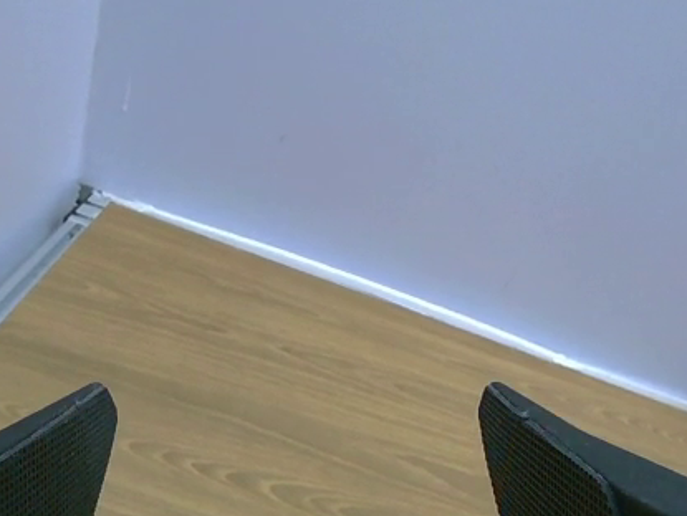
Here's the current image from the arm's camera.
**Question:** Any idea how far pixel <504, 467> is from pixel <562, 232>, in millimeters? Answer in JSON.
**Answer:** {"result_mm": 645}

**Question:** Which is more close to camera, pixel <235, 493> or pixel <686, 384>? Answer in JSON.
**Answer:** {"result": "pixel <235, 493>"}

**Question:** Pixel <235, 493> to pixel <686, 384>, how far, in millimeters? Answer in JSON.
**Answer:** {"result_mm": 618}

**Question:** Please tell me the depth of pixel <504, 467> as seen from the camera. [millimeters] Answer in JSON.
**Answer:** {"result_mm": 131}

